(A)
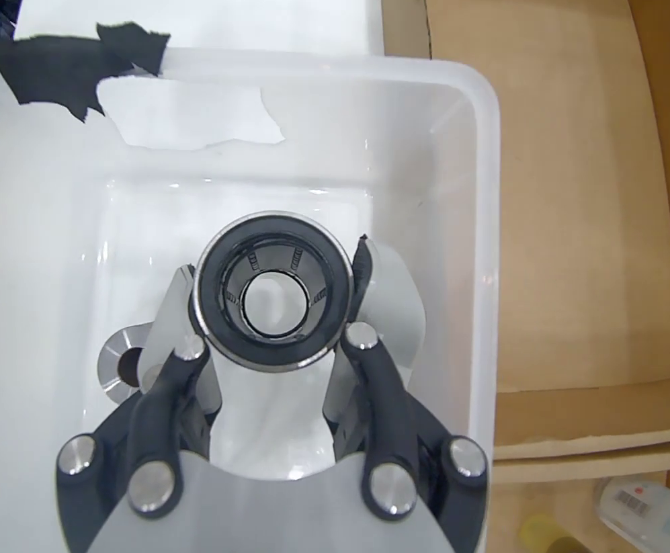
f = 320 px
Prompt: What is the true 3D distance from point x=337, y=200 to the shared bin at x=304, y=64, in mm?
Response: 103 millimetres

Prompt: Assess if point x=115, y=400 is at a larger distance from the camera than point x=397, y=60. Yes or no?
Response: yes

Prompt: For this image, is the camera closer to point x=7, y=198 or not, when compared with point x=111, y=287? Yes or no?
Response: yes

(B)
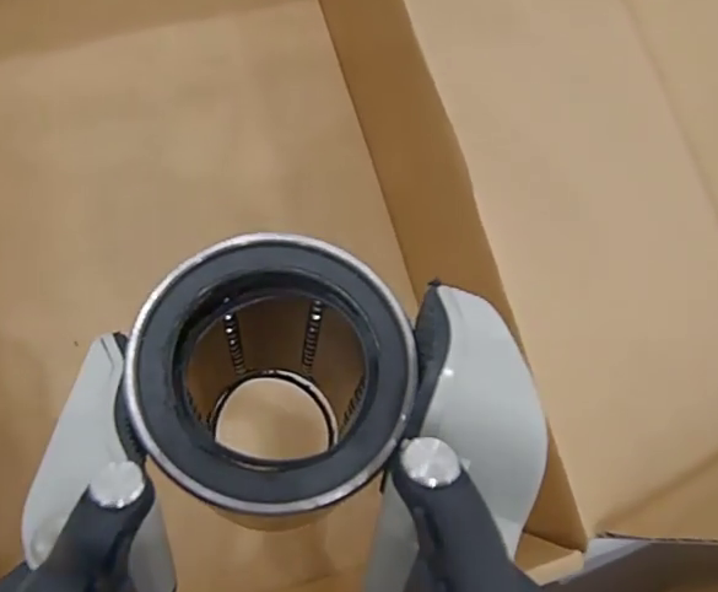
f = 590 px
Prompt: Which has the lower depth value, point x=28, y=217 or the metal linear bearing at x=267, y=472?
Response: the metal linear bearing at x=267, y=472

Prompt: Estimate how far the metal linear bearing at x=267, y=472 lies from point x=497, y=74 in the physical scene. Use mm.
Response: 206 millimetres

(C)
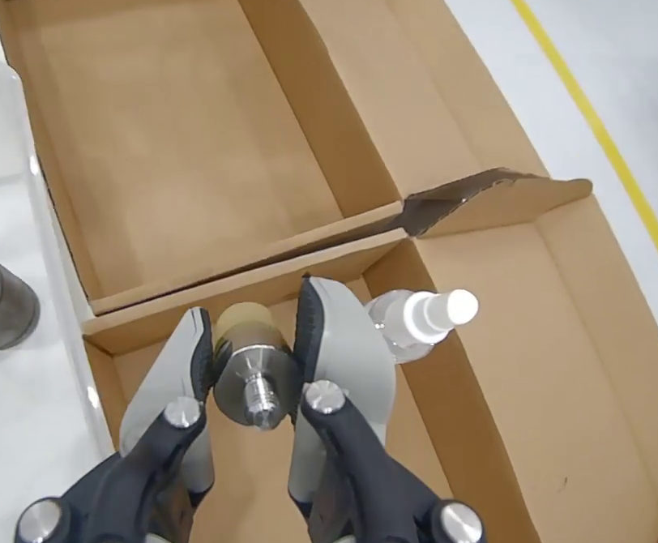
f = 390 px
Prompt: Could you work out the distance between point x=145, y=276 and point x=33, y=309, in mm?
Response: 77 millimetres

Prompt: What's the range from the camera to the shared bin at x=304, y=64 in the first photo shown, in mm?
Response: 104 millimetres

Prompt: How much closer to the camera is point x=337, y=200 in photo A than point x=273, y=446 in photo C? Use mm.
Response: 58 millimetres

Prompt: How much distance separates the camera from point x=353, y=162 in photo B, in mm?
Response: 284 millimetres

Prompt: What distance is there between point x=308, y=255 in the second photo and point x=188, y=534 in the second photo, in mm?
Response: 170 millimetres

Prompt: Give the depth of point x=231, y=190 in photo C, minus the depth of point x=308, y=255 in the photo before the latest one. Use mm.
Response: 200 millimetres

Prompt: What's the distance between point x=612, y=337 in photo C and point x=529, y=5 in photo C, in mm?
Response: 1946 millimetres

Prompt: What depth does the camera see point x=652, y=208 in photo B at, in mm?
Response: 295 millimetres

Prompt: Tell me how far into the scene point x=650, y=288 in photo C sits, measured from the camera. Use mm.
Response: 1483 millimetres

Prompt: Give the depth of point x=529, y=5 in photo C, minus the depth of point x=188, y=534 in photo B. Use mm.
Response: 1583 millimetres

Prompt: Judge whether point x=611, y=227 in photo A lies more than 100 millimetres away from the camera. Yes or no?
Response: yes

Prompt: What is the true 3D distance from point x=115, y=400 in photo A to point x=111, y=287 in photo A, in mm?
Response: 80 millimetres

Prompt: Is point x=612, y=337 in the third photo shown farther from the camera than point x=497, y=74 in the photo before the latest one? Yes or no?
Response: yes

